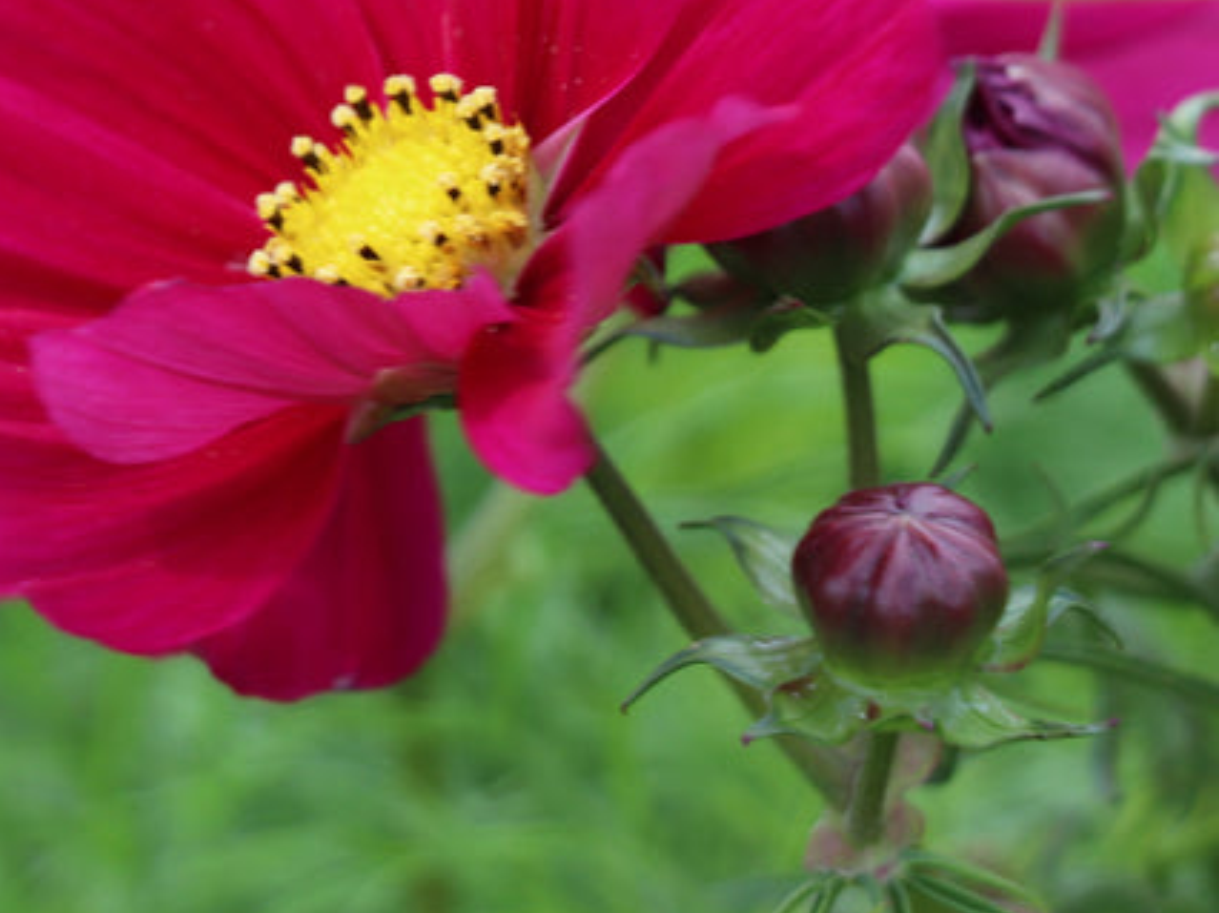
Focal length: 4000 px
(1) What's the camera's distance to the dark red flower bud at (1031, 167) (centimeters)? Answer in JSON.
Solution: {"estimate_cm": 20.0}
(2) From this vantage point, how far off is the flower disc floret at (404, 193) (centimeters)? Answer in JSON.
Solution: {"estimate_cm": 22.1}
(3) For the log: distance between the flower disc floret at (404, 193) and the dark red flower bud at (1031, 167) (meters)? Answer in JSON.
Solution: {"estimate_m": 0.038}
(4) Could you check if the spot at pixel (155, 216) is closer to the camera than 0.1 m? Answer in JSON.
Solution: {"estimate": false}
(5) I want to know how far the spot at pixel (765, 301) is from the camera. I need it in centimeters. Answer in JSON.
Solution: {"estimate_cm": 19.9}
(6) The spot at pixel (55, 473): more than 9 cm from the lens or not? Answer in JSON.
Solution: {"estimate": true}
